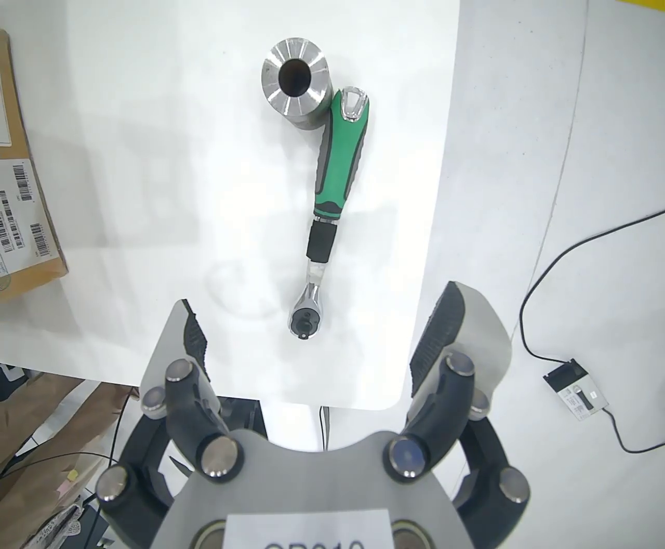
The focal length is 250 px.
closest to cam between the green-handled ratchet wrench at pixel column 333, row 170 and the metal cylinder at pixel column 298, row 83?
Answer: The metal cylinder
Let me know whether the surface at column 404, row 10 is farther from the camera than 33 cm.
Answer: No
Depth reading at the surface at column 252, row 336?
Answer: 27.7 cm
If I'm looking through this camera, how far away is the surface at column 89, row 408?
Answer: 80.6 cm
If I'm looking through this camera, how far away is the surface at column 303, row 110?
Answer: 14.0 cm
Q: distance between the metal cylinder at pixel column 298, row 83 and the green-handled ratchet wrench at pixel column 333, row 170?
Answer: 5.8 cm
